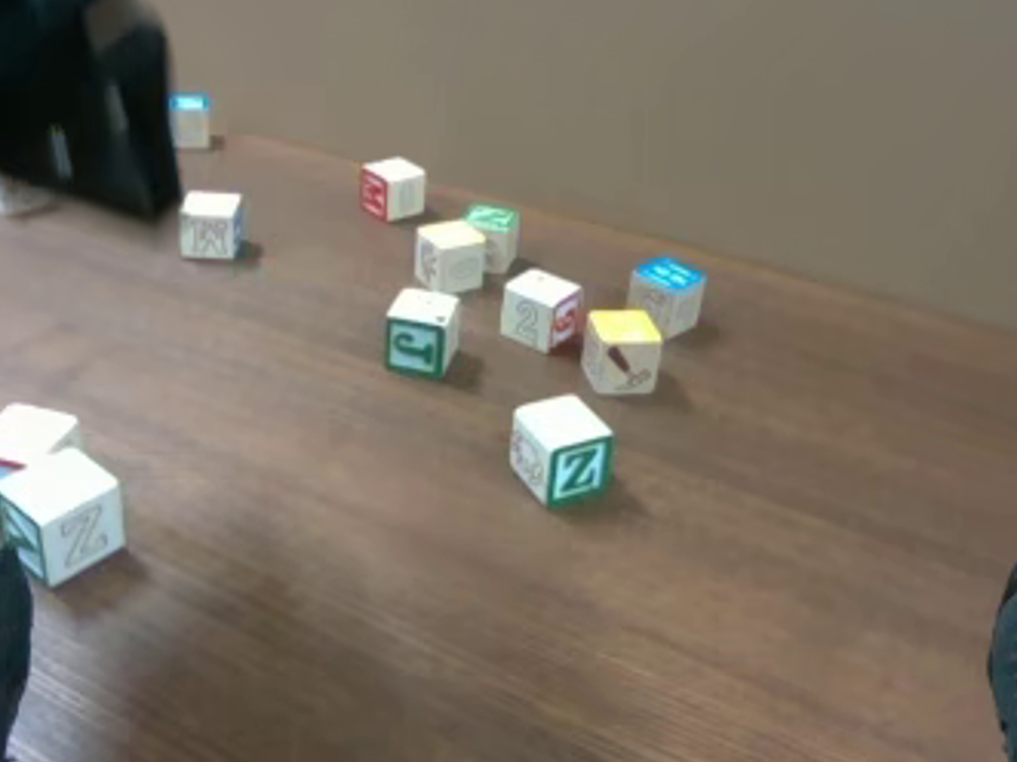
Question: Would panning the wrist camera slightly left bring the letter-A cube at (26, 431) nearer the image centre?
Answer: yes

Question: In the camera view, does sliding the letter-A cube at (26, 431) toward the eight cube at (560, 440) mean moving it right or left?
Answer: right

